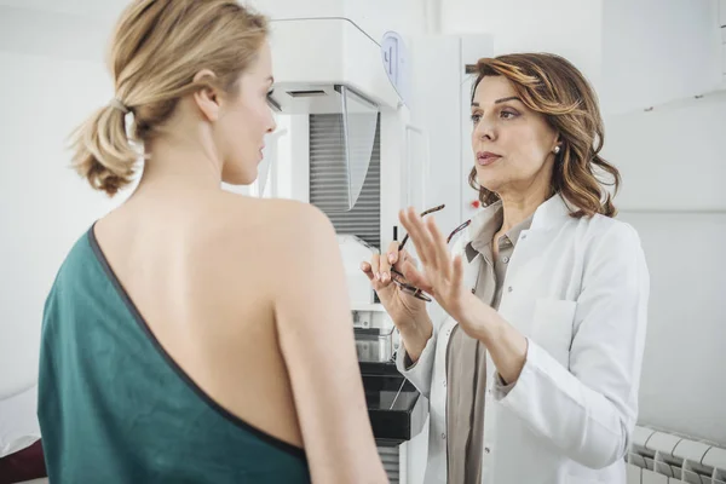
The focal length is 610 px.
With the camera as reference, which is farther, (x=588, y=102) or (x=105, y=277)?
(x=588, y=102)

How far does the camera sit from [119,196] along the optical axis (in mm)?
2236

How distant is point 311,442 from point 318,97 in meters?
1.05

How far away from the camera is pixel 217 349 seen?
2.12 ft

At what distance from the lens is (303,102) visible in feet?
5.16

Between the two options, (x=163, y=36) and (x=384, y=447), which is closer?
(x=163, y=36)

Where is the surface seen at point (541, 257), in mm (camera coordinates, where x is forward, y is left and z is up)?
(1236, -361, -31)

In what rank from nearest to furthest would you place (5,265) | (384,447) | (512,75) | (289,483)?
1. (289,483)
2. (512,75)
3. (384,447)
4. (5,265)

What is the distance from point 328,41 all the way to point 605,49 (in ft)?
3.90

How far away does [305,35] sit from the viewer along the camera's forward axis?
1431mm

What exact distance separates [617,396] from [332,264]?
0.65 metres

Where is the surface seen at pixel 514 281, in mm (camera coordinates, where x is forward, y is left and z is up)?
(1248, -310, -80)

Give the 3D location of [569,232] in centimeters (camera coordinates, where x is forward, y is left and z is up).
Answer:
(125, -42, 2)

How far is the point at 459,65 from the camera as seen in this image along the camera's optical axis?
192 cm

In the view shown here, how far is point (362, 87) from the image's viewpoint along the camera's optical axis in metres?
1.50

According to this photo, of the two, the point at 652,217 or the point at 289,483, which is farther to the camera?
the point at 652,217

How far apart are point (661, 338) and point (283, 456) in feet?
5.81

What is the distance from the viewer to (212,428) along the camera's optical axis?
64cm

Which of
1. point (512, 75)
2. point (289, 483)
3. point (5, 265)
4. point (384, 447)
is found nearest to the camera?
point (289, 483)

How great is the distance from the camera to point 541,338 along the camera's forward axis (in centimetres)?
114

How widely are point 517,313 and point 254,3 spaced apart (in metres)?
0.98

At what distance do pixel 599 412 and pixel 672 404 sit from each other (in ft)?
3.97

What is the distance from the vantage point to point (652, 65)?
202cm
